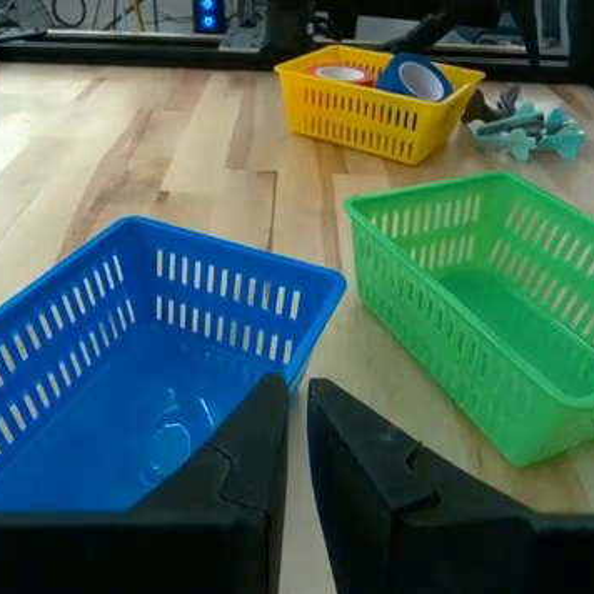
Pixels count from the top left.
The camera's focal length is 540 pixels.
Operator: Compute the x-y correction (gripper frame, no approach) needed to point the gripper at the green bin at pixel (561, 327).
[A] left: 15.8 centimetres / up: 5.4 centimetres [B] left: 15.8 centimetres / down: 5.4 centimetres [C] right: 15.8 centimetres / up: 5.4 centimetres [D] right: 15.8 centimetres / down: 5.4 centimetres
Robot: D
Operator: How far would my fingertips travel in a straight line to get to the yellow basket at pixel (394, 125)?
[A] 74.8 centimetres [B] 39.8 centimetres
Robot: B
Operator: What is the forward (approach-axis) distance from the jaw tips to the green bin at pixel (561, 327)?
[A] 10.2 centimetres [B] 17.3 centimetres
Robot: B
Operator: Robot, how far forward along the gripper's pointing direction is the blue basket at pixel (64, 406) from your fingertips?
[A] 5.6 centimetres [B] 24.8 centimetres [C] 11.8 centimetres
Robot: C
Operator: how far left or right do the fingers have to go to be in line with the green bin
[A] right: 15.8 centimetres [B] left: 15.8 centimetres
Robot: A
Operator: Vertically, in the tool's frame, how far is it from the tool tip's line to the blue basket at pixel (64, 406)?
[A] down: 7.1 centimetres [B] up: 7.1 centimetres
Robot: A
